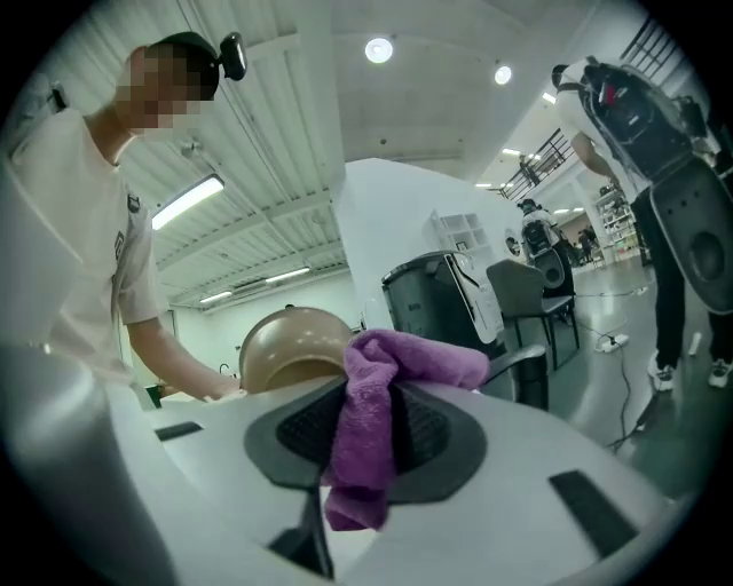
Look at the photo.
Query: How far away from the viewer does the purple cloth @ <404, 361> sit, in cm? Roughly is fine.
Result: 10
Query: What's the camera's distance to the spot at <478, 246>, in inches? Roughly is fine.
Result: 84
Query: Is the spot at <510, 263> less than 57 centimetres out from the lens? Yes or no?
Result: no
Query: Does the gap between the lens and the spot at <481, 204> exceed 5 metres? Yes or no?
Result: no
